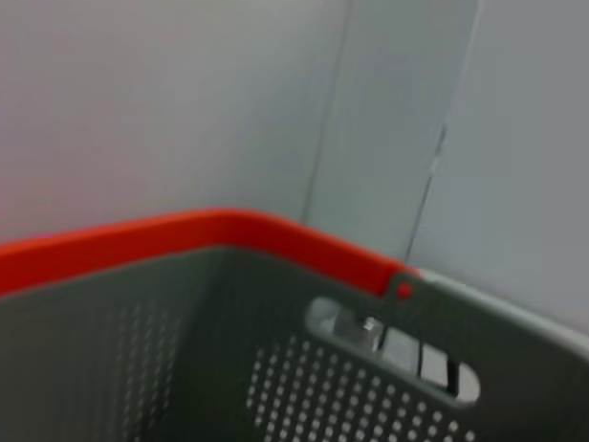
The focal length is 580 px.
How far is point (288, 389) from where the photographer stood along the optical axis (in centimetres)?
39.1

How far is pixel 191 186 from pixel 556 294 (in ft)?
2.02

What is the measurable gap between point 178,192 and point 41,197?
0.10 meters

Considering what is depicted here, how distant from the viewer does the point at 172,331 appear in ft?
1.22

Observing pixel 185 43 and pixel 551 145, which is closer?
pixel 185 43

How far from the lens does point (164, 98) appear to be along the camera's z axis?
34.3 cm

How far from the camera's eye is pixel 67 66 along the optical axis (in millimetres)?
283

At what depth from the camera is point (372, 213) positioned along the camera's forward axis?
0.71 meters

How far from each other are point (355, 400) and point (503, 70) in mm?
589

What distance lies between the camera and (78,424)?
33.5 centimetres

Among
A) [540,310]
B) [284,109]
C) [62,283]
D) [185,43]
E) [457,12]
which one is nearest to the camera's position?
[62,283]

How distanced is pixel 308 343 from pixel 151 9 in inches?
8.73

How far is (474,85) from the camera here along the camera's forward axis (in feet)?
2.70

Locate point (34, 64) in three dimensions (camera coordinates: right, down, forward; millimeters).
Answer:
(-118, -71, 269)

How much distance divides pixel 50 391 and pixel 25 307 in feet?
0.19

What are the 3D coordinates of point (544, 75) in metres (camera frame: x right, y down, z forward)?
(0.327, -0.191, 0.773)

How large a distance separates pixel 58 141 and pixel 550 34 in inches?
26.67

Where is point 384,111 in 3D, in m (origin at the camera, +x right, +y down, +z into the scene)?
(0.098, -0.119, 0.633)

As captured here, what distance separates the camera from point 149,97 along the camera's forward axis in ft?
1.09

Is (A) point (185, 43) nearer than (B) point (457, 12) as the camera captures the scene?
Yes

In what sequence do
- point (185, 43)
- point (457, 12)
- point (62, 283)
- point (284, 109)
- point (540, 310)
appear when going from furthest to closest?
point (540, 310) → point (457, 12) → point (284, 109) → point (185, 43) → point (62, 283)

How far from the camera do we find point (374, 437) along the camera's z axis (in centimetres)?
36.4

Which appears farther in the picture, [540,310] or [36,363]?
[540,310]
